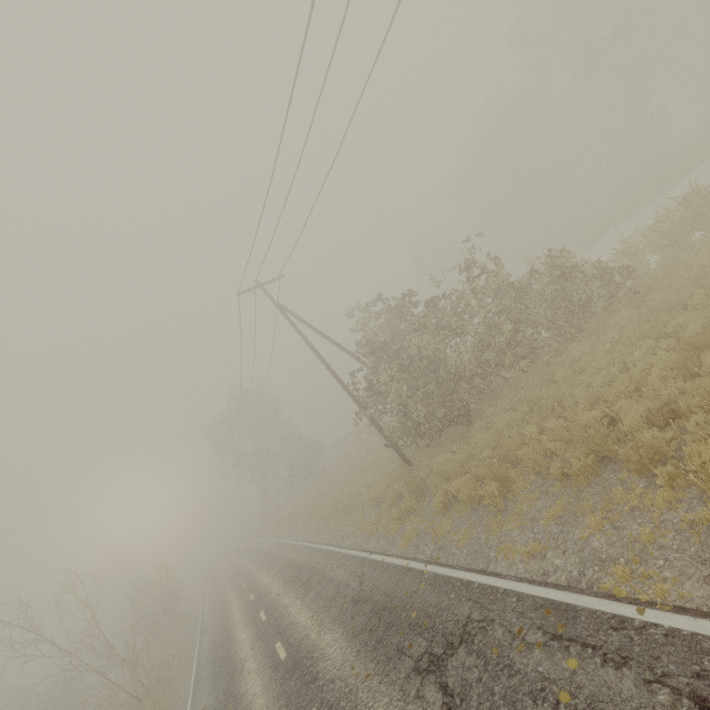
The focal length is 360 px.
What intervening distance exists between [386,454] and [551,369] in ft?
46.3

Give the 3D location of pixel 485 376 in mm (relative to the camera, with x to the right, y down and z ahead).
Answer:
(5519, 916, 15031)

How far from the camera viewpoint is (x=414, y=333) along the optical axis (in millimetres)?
15086

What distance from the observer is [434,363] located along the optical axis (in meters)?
15.8

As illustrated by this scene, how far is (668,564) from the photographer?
15.2 ft

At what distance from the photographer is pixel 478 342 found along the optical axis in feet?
47.3

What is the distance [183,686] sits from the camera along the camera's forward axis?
16656 millimetres

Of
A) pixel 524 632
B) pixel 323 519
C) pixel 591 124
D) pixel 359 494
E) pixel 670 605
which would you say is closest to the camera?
pixel 670 605

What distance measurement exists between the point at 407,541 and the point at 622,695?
7517 millimetres

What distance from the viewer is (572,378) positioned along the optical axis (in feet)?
37.4

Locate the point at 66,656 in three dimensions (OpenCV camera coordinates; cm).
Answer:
(-1470, 1532, 1806)

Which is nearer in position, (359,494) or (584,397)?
(584,397)

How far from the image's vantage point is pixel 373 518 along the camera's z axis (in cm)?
1530

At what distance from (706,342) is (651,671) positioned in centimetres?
652

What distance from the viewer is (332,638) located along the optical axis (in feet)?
29.9

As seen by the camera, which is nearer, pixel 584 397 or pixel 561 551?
pixel 561 551

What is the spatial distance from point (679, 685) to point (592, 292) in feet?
40.0

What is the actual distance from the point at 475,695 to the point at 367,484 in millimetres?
15913

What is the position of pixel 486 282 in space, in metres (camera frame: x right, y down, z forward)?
(5.13, -2.84, 13.85)

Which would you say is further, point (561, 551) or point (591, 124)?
point (591, 124)

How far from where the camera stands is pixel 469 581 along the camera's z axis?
703 centimetres

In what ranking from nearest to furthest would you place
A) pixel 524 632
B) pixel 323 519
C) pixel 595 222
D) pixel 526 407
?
pixel 524 632, pixel 526 407, pixel 323 519, pixel 595 222
